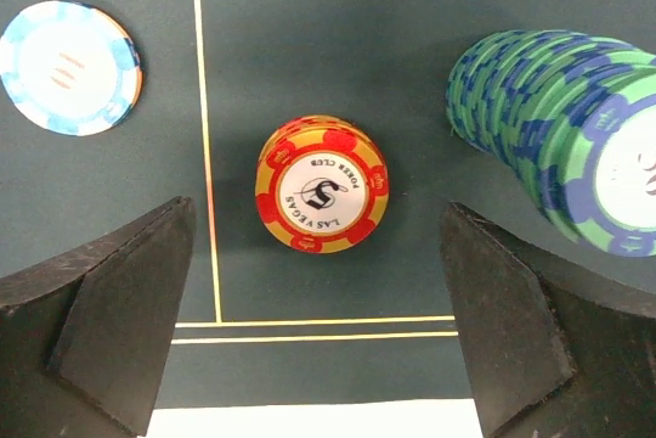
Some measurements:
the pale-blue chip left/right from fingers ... 7.3 cm to the left.
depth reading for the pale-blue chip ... 14.1 cm.
